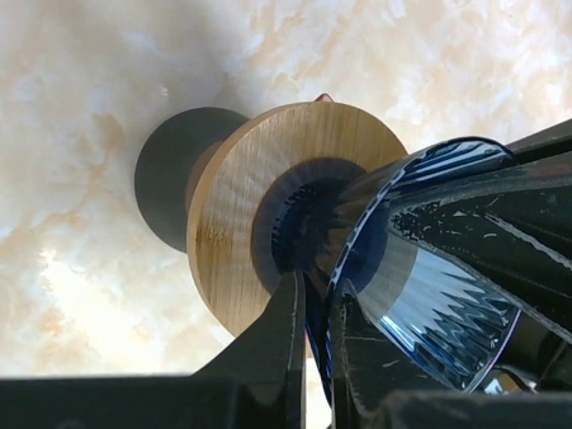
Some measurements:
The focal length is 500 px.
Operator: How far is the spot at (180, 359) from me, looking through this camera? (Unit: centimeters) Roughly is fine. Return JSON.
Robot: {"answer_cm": 33}
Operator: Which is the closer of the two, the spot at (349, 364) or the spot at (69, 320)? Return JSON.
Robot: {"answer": "spot at (349, 364)"}
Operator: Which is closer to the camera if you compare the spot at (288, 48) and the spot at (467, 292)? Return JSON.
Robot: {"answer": "spot at (467, 292)"}
